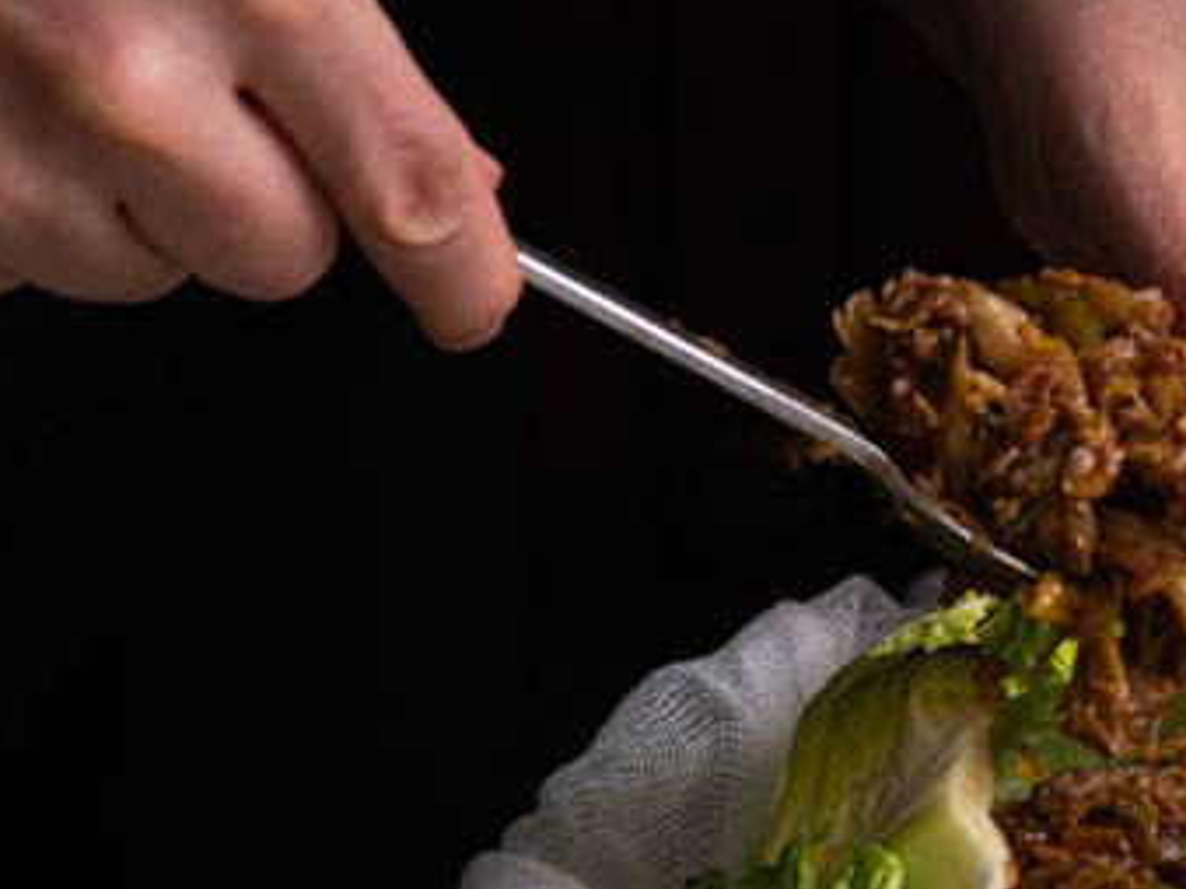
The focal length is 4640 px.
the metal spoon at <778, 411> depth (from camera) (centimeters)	75.3
